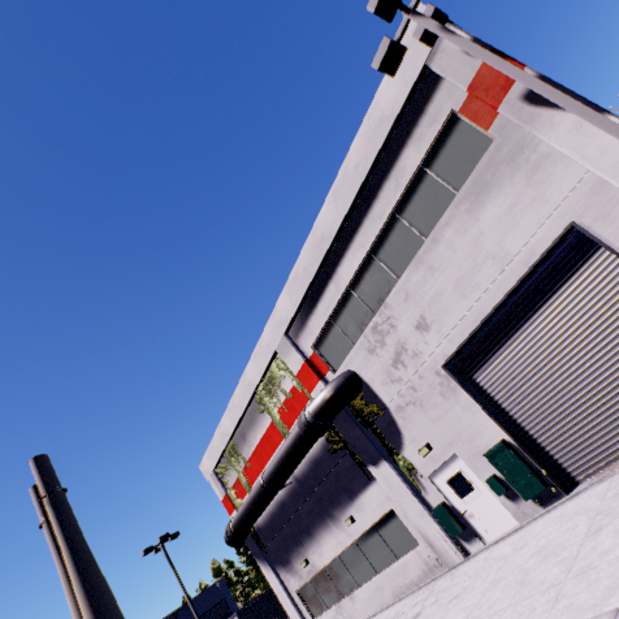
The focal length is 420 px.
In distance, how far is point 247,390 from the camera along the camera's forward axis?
62.8 ft

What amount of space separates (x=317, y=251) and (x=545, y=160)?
7334 millimetres

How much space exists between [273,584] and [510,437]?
15.7 metres

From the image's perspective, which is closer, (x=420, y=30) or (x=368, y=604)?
(x=420, y=30)

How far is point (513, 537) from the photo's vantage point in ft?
32.8

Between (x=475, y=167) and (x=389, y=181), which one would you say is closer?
(x=475, y=167)

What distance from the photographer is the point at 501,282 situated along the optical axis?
35.2 ft

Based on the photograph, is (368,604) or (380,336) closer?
(380,336)

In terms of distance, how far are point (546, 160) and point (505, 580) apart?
29.8 feet

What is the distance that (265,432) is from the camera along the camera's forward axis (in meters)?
19.0

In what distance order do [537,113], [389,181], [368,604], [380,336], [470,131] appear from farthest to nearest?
[368,604]
[380,336]
[389,181]
[470,131]
[537,113]

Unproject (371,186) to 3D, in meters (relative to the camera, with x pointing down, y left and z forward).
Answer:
(-3.74, -1.94, 13.20)

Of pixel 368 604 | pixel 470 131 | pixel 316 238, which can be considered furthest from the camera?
pixel 368 604

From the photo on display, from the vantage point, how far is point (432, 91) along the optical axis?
451 inches

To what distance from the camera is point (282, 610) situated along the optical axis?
97.9ft

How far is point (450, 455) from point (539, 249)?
21.3 ft

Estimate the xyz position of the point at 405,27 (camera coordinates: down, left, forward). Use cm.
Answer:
(-627, -217, 986)

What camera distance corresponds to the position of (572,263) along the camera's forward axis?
9800mm

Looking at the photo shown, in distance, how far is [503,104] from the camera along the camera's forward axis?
10.0 meters

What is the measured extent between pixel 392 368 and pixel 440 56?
869 cm

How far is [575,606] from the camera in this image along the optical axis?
16.3 ft

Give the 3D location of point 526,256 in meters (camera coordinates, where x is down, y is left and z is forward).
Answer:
(-1.26, -5.34, 10.24)

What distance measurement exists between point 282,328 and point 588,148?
1122cm
